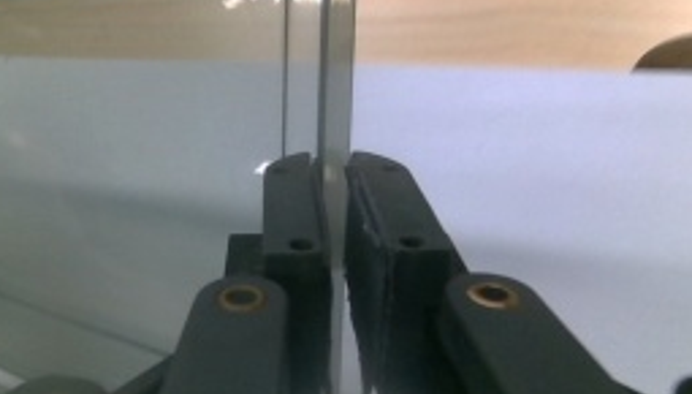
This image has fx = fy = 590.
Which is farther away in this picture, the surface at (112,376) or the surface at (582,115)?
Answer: surface at (582,115)
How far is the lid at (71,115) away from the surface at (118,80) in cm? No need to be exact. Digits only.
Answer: 2
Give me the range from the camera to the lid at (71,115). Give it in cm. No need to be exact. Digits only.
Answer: 16
